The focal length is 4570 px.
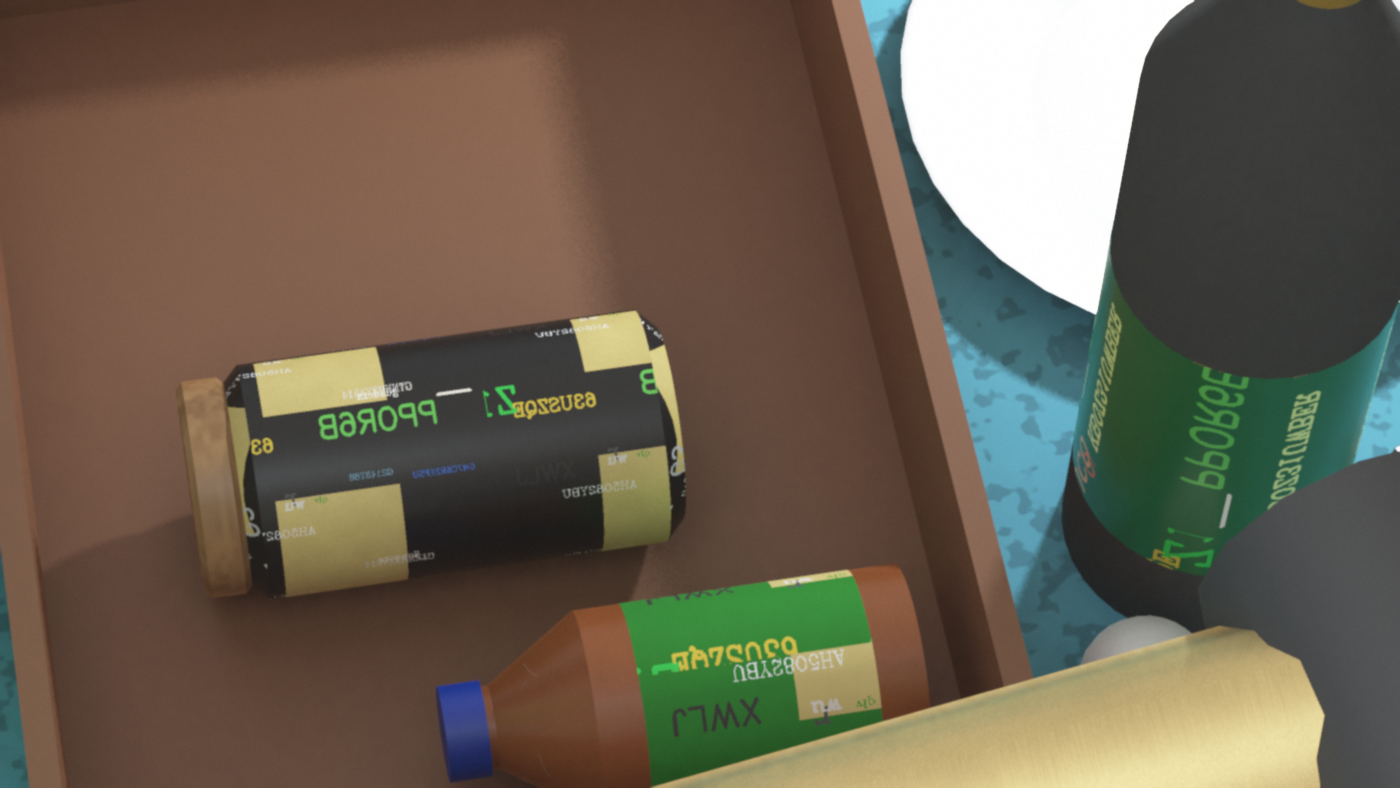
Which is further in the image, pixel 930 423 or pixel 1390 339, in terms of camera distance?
pixel 1390 339

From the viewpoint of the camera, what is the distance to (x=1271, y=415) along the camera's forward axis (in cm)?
135.5

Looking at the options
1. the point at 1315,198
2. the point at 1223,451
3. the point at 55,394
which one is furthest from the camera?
the point at 55,394

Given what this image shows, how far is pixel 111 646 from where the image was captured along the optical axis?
1.453m

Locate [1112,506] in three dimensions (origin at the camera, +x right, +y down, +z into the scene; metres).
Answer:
(0.129, 0.035, 1.430)

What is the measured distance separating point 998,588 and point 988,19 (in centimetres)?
27.3

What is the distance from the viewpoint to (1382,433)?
4.962 ft

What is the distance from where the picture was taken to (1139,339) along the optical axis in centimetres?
135.4

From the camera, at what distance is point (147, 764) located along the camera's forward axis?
143.0cm

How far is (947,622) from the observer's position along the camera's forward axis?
1.455m

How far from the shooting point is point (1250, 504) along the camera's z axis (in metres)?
1.398

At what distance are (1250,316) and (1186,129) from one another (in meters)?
0.067

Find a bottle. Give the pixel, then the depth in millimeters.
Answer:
(692,682), 1381 millimeters

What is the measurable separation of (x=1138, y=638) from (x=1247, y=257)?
6.90 inches

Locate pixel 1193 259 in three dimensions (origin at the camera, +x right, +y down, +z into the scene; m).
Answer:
(0.141, -0.038, 1.302)

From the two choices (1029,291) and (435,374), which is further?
(1029,291)

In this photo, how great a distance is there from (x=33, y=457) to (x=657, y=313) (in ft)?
0.695

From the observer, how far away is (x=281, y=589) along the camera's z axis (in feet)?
4.689
